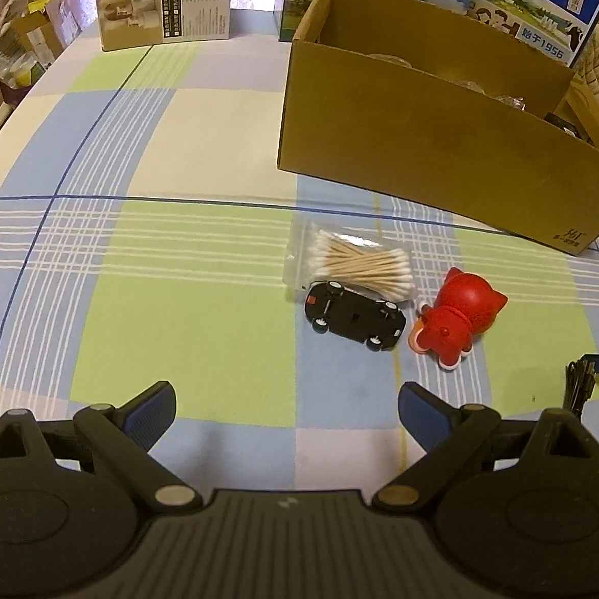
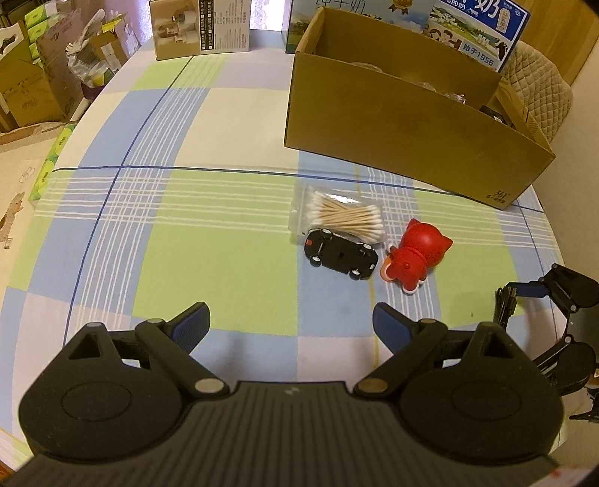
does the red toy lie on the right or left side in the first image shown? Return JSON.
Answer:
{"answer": "right"}
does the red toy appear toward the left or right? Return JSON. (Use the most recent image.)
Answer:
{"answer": "right"}
